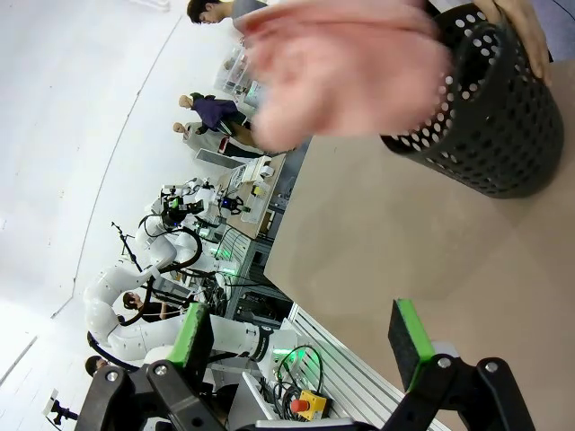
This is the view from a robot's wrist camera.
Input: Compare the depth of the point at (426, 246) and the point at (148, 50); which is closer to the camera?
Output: point at (426, 246)
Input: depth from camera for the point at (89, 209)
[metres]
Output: 3.51
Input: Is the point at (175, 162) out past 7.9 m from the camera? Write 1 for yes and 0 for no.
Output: 0
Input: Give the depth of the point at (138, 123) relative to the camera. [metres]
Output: 3.56
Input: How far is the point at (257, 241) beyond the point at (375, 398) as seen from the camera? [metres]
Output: 1.15
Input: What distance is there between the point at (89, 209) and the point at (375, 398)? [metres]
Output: 3.94
